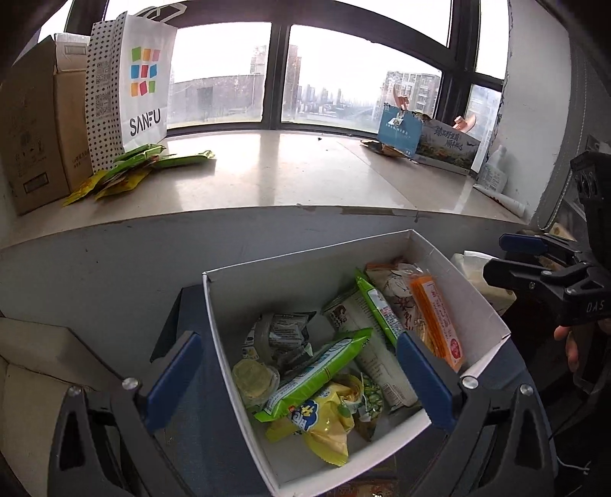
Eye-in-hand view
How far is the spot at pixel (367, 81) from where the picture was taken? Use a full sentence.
The camera is separated from the spot at pixel (367, 81) by 0.640 metres.
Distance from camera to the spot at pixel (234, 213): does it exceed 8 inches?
yes
